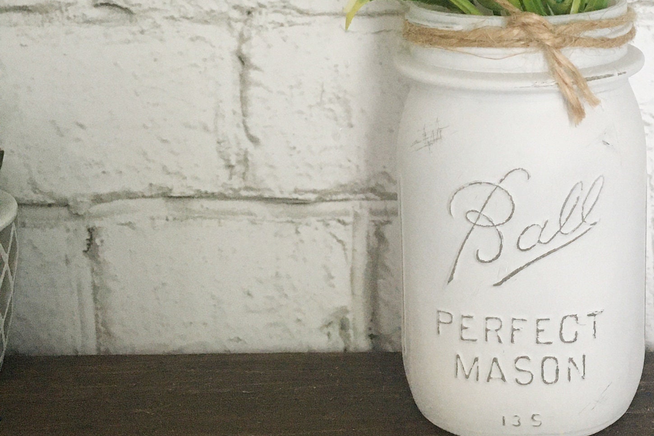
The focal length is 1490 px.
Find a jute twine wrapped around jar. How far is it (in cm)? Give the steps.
Position in the image: (531, 37)
Opposite edges: (406, 21), (628, 43)
Apparent size = √((628 − 406)² + (43 − 21)²) = 223 px
Real size ≈ 6.7 cm
Distance from the camera = focal length × real size / apparent size = 1490 × 6.7 / 223 = 44.8 cm
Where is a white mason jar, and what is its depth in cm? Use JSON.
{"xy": [520, 239], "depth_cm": 45.6}
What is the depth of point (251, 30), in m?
0.537
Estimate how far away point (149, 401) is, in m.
0.512
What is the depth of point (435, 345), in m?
0.471
